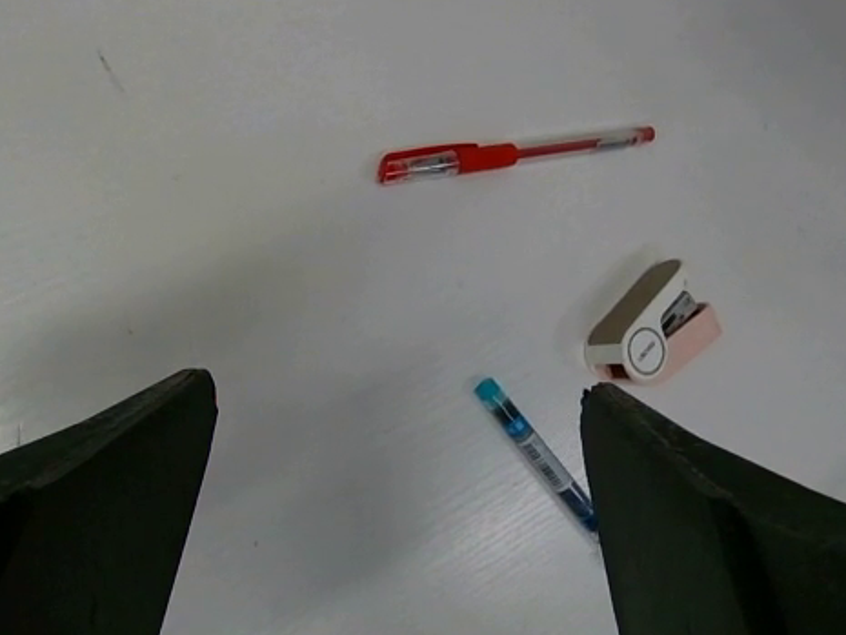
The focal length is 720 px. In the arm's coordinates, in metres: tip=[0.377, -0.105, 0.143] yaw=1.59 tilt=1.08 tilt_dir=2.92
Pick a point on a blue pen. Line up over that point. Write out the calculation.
Blue pen: pixel (533, 448)
Spot straight below the gripper: (265, 405)
Error right in the picture ≈ 0.115 m
Error up in the picture ≈ -0.017 m
Picture right, in the arm's axes = (cos(yaw), sin(yaw)) = (cos(1.59), sin(1.59)) = (-0.019, 1.000)
Picture up, in the arm's axes = (-sin(yaw), cos(yaw)) = (-1.000, -0.019)
Move = error right · picture right + error up · picture up = 0.115 · (-0.019, 1.000) + (-0.017) · (-1.000, -0.019) = (0.015, 0.115) m
Goal = tip + move = (0.377, -0.105) + (0.015, 0.115) = (0.392, 0.010) m
Length of the move = √(0.015² + 0.115²) = 0.116 m
Lined up before moving (within 0.02 m)? 0.116 ≥ 0.02, so no
